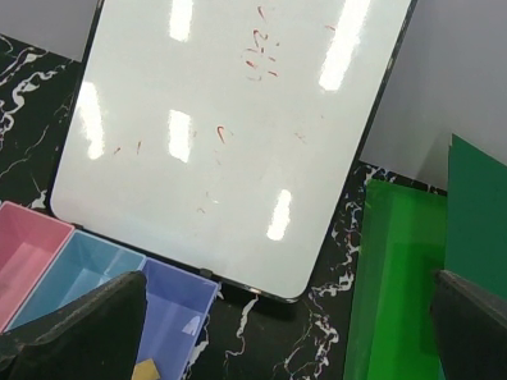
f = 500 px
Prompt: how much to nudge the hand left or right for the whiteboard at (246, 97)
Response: Left: 4.0 cm

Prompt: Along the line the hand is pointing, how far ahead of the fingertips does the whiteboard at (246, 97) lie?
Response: About 33.9 cm

